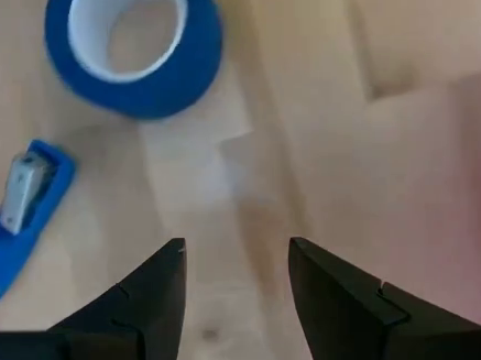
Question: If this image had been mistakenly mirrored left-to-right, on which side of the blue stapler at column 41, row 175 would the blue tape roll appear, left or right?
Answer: Left

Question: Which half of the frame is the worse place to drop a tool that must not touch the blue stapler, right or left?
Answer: Left

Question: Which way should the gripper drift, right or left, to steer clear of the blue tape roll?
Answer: Right

